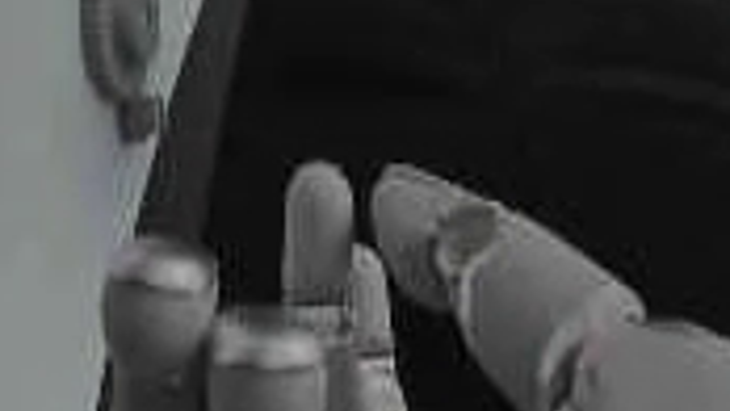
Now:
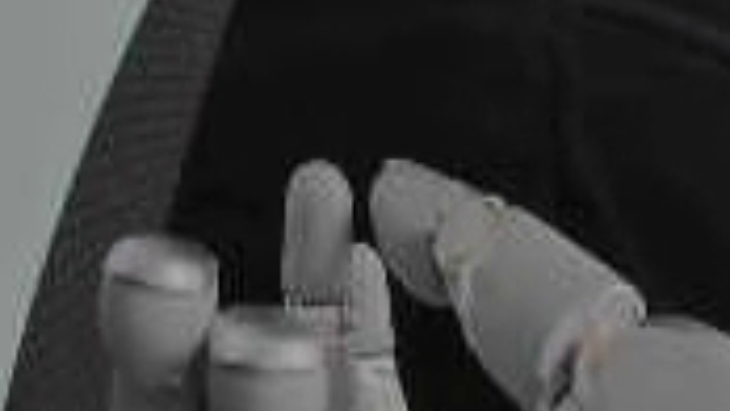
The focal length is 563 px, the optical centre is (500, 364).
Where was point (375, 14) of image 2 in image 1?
[343, 141]
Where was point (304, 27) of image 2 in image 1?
[275, 167]
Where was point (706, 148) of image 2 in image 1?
[684, 208]
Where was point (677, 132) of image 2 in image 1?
[653, 198]
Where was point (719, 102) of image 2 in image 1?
[690, 157]
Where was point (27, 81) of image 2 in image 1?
out of view
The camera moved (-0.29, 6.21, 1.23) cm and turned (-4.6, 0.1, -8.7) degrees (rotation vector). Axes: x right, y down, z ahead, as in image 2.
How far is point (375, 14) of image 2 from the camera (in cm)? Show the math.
In image 1: (343, 141)
Lens distortion: too large to triangulate
Depth ~ 90.3 cm
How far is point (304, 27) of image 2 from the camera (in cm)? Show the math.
In image 1: (275, 167)
Lens distortion: too large to triangulate
Depth ~ 86.0 cm
